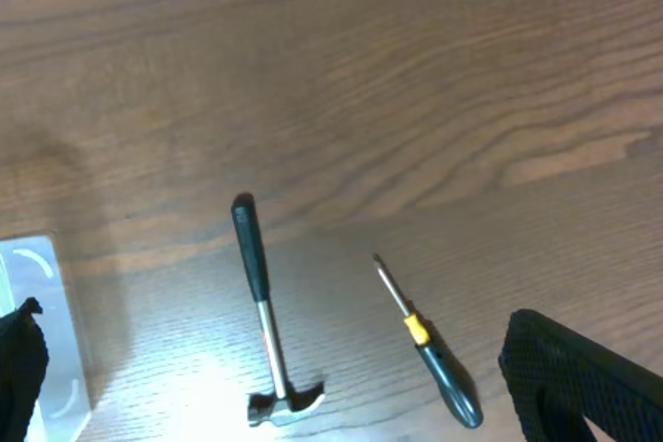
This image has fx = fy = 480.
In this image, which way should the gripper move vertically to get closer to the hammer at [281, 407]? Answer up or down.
Down.
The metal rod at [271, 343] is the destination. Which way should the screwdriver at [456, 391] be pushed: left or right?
Left.
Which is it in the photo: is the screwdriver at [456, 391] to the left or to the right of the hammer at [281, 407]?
Right.
